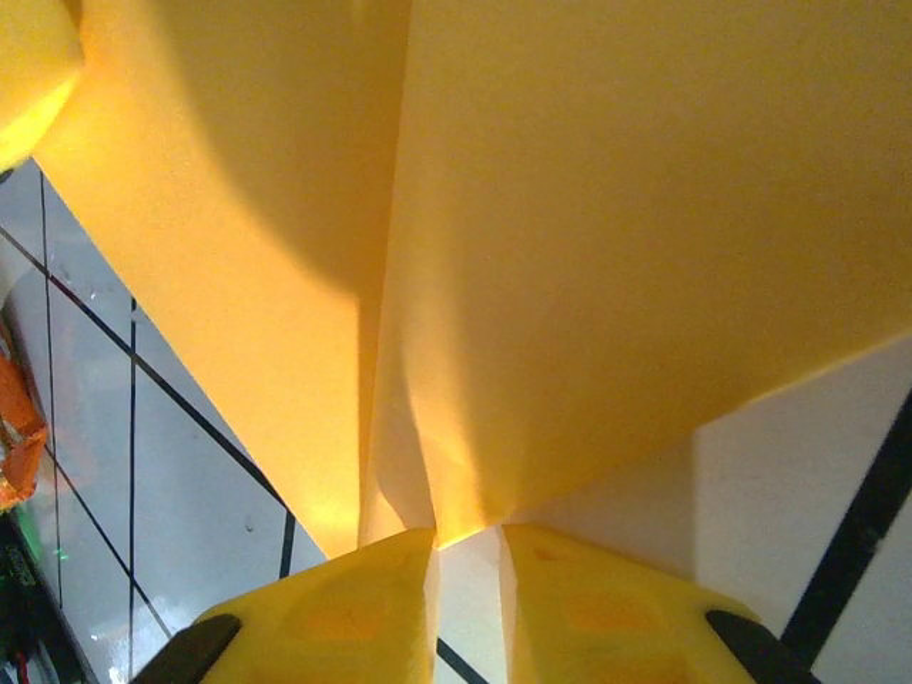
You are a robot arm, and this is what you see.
In the gripper's frame of reference, is the orange-yellow paper at (463, 252) up or down from the jaws' axis, and how much? Answer in a sentence. The vertical component of the orange-yellow paper at (463, 252)'s offset from the gripper axis, in the wrist image, is 1.8 in up.
